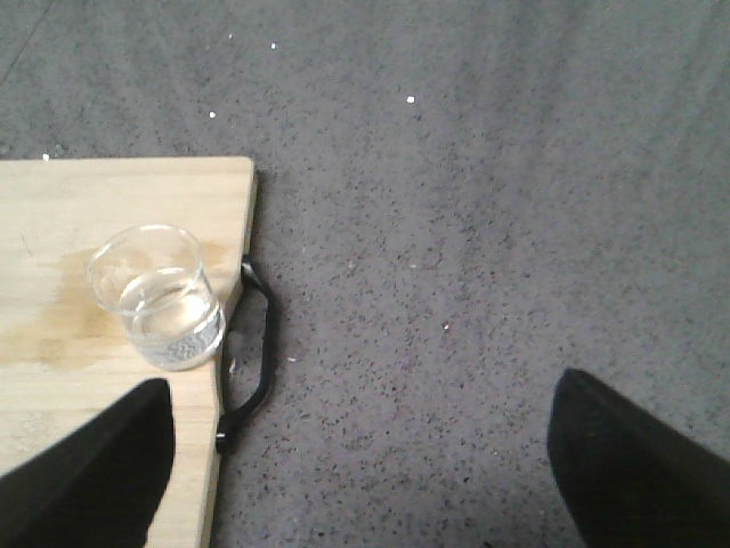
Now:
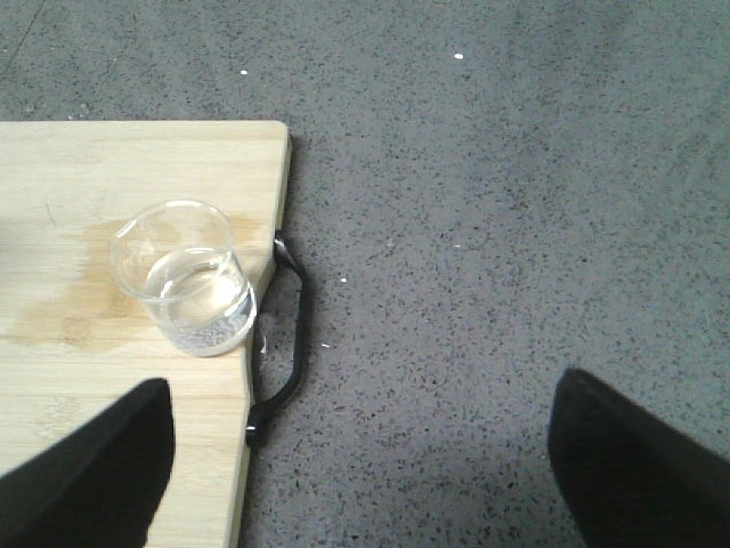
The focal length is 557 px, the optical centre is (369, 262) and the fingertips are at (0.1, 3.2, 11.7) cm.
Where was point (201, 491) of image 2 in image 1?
[174, 494]
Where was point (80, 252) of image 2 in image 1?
[55, 279]
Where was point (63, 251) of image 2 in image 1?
[38, 278]
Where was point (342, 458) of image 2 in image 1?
[308, 462]
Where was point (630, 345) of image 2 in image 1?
[571, 350]
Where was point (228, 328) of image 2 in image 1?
[199, 343]
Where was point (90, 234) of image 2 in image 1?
[65, 262]
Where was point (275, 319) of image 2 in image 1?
[243, 336]
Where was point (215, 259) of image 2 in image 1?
[186, 279]
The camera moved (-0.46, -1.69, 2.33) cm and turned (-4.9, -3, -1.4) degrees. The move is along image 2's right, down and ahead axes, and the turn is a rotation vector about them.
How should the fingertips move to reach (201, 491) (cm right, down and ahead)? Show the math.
Same point in image 1: (174, 494)
Lens distortion: small
With the camera's turn undone = (174, 494) rotated by (4.9, 3, 1.4) degrees = (207, 432)
Parallax in y = 432 - 491 = -59 px
Pixels from centre = 432 - 262 = 170 px
Depth = (focal length * move down - pixels from centre * move ahead) / parallax = (557 * (-1.69) - 170 * 2.33) / (-59) = (-941.33 - 396.1) / (-59) = -1337.43 / (-59) = 22.7 cm
Right of the camera = (x - centre x) * depth / focal length = (201 - 369) * 22.7 / 557 = -6.8 cm
Down from the camera = (y - centre y) * depth / focal length = (491 - 262) * 22.7 / 557 = 9.3 cm
Offset = (right, down, depth) - fingertips = (-6.8, 9.3, 22.7) - (0.1, 3.2, 11.7) = (-6.9, 6.1, 11.0) cm
Would the fingertips close on that exact spot? no
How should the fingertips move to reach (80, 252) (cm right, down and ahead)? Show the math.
Same point in image 1: (55, 279)
Lens distortion: small
With the camera's turn undone = (55, 279) rotated by (4.9, 3, 1.4) degrees = (92, 224)
Parallax in y = 224 - 252 = -28 px
Pixels from centre = 224 - 262 = -38 px
Depth = (focal length * move down - pixels from centre * move ahead) / parallax = (557 * (-1.69) - (-38) * 2.33) / (-28) = (-941.33 - (-88.54)) / (-28) = -852.79 / (-28) = 30.5 cm
Right of the camera ≈ -15.7 cm
Down from the camera ≈ -0.5 cm
Offset = (right, down, depth) - fingertips = (-15.7, -0.5, 30.5) - (0.1, 3.2, 11.7) = (-15.8, -3.7, 18.8) cm
Would the fingertips close on that exact spot? no
